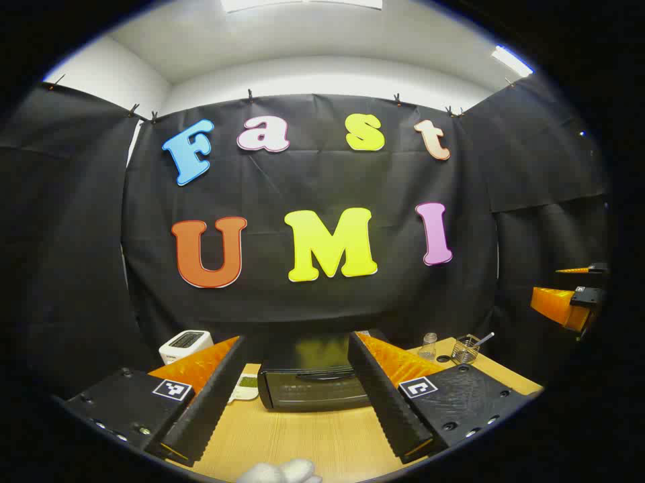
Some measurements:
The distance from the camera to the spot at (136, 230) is 0.612 meters.
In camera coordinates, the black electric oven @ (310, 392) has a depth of 0.351 meters.
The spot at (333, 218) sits 0.795 meters from the camera.
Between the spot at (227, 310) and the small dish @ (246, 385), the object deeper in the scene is the spot at (227, 310).
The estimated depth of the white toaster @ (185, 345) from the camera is 0.454 meters.
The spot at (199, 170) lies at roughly 0.724 meters from the camera.
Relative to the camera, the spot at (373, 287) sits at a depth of 0.749 meters.
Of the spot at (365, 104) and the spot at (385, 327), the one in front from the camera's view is the spot at (385, 327).
